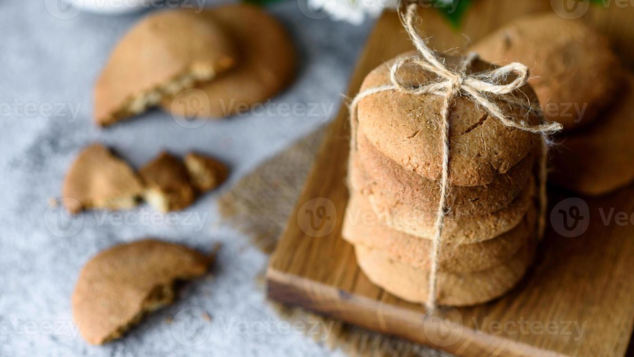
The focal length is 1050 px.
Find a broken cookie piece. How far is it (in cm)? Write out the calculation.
Position in the image: (161, 62)
Edges: (94, 102), (220, 27)
Apparent size = √((220 − 94)² + (102 − 27)²) = 147 px
Real size ≈ 6.3 cm
Distance from the camera = focal length × real size ÷ apparent size = 1050 × 6.3 ÷ 147 = 45.0 cm
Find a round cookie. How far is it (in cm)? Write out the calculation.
Position in the image: (422, 248)
Edges: (342, 231), (517, 250)
Apparent size = √((517 − 342)² + (250 − 231)²) = 176 px
Real size ≈ 6.0 cm
Distance from the camera = focal length × real size ÷ apparent size = 1050 × 6.0 ÷ 176 = 35.8 cm
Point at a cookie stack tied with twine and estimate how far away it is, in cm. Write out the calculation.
Position in the image: (445, 175)
Edges: (413, 5), (447, 303)
Apparent size = √((447 − 413)² + (303 − 5)²) = 300 px
Real size ≈ 9.5 cm
Distance from the camera = focal length × real size ÷ apparent size = 1050 × 9.5 ÷ 300 = 33.2 cm
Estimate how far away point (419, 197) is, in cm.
32.8
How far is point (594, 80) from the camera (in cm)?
39.4
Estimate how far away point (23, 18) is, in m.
0.495
